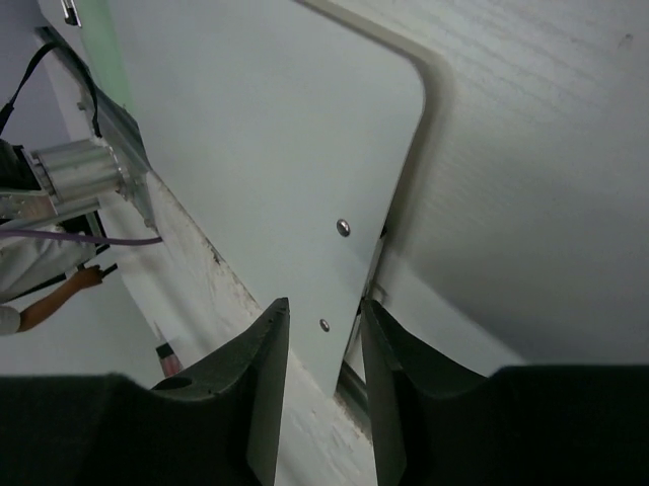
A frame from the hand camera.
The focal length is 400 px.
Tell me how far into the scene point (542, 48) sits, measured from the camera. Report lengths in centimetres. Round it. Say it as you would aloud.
Nine centimetres.
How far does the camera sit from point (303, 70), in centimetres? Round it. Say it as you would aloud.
Sixteen centimetres.
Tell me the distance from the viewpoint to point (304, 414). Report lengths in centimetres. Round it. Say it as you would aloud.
Thirty-one centimetres.
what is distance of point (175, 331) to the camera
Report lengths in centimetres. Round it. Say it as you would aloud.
Sixty-nine centimetres.
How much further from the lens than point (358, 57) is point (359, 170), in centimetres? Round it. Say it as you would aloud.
Two centimetres.
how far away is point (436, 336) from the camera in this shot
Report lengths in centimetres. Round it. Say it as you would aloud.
Sixteen centimetres.
